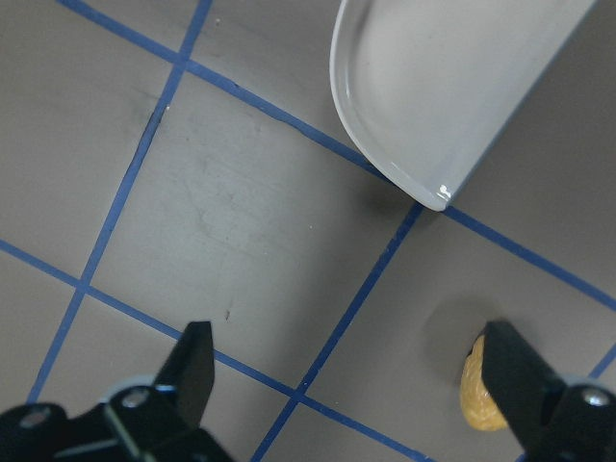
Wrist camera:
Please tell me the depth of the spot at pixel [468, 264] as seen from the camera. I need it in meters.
Roughly 0.417 meters.
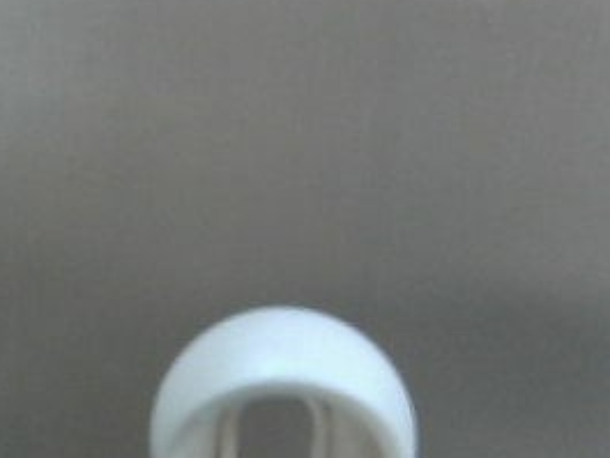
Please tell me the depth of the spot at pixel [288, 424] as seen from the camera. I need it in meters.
Roughly 0.261 meters.
